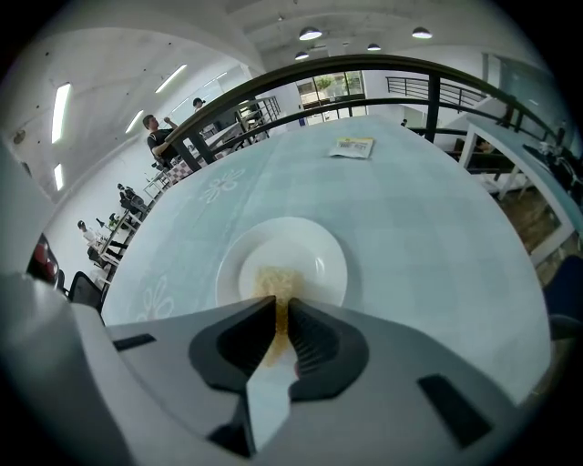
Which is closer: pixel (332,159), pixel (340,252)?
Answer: Pixel (340,252).
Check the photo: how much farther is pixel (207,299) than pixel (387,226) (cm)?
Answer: ~2.3 cm.
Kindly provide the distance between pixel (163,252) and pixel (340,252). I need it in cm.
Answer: ~38.9 cm.
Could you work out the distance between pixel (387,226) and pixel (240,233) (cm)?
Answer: ~21.0 cm.
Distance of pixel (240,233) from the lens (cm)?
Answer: ~21.9 cm.
